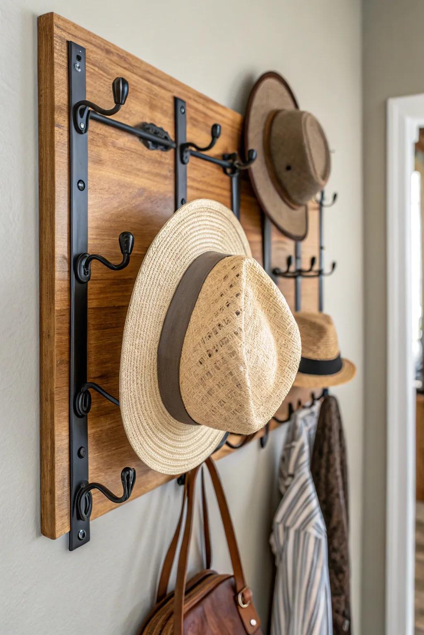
Comparing how far point (x=193, y=116) and the metal mounting bar at (x=79, y=293) are from the camera, the nearer is the metal mounting bar at (x=79, y=293).
The wall-mounted hat rack at (x=114, y=261) appears at a camera distance of 1038 mm.
From the viewpoint of this photo, the black metal rack at (x=125, y=244) is 942 mm away.
Checking point (x=145, y=204) against point (x=26, y=358), the one with less depth is point (x=26, y=358).
In the real scene, the woven straw sun hat at (x=201, y=342) and the metal mounting bar at (x=79, y=293) are separated by 163 mm, point to point.
